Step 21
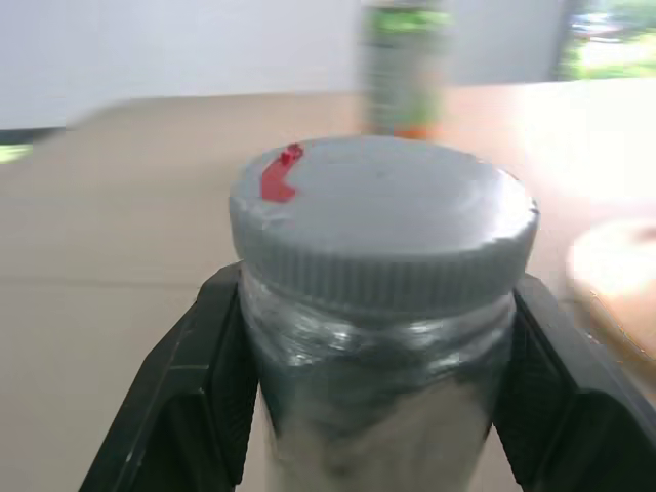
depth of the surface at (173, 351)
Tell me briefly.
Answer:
The depth of the surface at (173, 351) is 6 centimetres.
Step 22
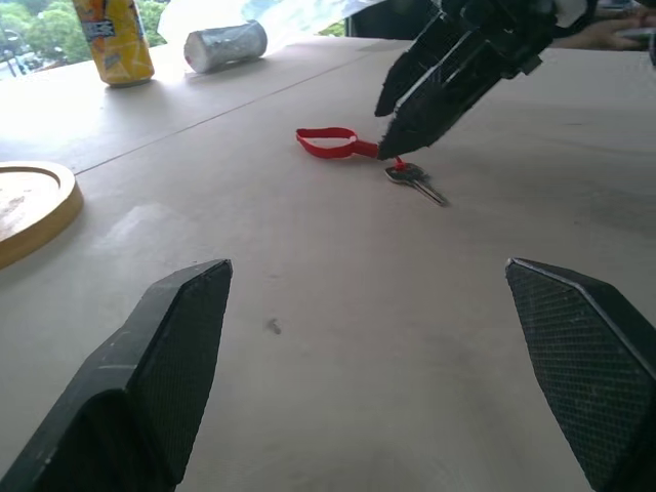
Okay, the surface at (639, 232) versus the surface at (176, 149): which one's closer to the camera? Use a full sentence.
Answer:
Of the surface at (639, 232) and the surface at (176, 149), the one in front from the camera's view is the surface at (639, 232).
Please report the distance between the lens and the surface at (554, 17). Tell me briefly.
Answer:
The depth at the surface at (554, 17) is 19 centimetres.
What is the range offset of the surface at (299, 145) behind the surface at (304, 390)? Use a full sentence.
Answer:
The depth gap between the surface at (304, 390) and the farther surface at (299, 145) is 18 centimetres.
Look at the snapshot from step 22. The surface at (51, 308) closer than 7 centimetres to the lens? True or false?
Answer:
false
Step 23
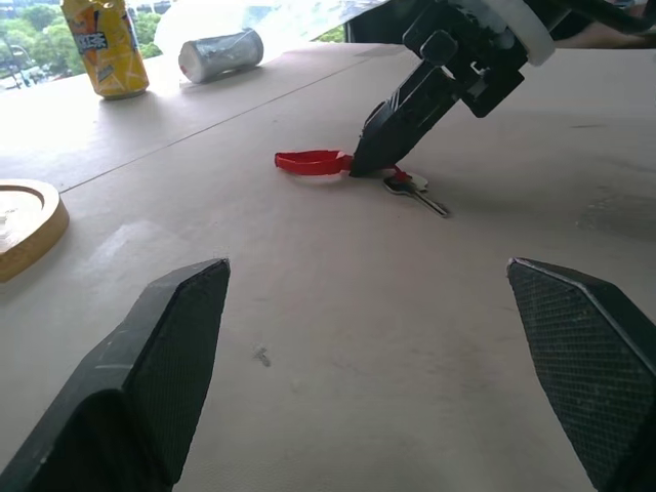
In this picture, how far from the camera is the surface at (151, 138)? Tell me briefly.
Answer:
The depth of the surface at (151, 138) is 37 centimetres.
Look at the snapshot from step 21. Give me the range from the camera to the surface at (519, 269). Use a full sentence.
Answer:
In camera coordinates, the surface at (519, 269) has a depth of 6 centimetres.
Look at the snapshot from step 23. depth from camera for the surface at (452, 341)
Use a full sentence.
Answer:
The z-distance from the camera to the surface at (452, 341) is 14 centimetres.
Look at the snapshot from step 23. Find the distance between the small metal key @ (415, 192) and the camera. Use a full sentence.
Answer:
The distance from the camera to the small metal key @ (415, 192) is 23 centimetres.
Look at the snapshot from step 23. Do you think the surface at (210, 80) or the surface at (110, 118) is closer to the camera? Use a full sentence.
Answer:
Depth-wise, of the surface at (210, 80) and the surface at (110, 118), the nearer is the surface at (110, 118).
